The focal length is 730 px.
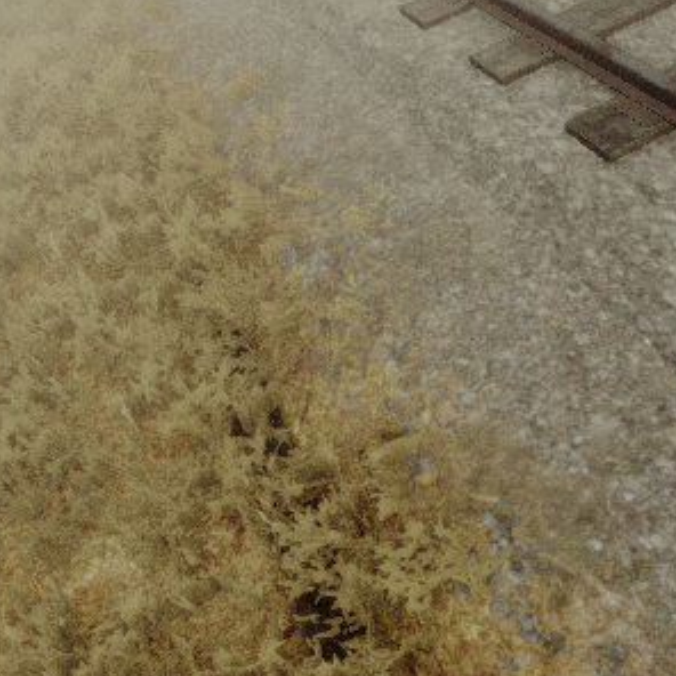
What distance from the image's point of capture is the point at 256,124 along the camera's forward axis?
18.2 feet

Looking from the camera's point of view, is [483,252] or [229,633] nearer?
[229,633]

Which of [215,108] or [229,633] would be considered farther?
[215,108]

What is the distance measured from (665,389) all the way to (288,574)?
1916 mm

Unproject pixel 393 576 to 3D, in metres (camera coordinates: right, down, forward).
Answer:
(0.20, 0.97, 3.41)

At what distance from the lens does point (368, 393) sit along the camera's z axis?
416 cm

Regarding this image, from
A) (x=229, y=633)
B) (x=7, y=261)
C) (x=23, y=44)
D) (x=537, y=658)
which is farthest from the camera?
(x=23, y=44)

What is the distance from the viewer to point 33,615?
3.65 m

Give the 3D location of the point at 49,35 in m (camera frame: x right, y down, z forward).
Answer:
(-3.34, -3.50, 7.62)

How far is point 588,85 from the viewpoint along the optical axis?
184 inches

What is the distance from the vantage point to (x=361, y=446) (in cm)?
415

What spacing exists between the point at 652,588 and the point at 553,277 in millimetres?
1535

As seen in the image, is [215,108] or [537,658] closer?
[537,658]

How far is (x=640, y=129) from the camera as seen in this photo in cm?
428

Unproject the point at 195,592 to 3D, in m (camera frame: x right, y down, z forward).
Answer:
(-0.75, 1.24, 3.91)

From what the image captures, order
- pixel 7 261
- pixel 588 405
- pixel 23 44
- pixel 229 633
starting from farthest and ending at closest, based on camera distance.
pixel 23 44 → pixel 7 261 → pixel 229 633 → pixel 588 405

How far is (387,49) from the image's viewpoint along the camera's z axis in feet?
17.9

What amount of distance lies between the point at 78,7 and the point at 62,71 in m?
1.57

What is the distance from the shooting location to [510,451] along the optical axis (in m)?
3.63

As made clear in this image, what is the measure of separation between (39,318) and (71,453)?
1.27 metres

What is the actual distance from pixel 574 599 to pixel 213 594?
176 centimetres

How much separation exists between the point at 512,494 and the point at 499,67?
2.84m

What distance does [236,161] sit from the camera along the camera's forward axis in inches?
218
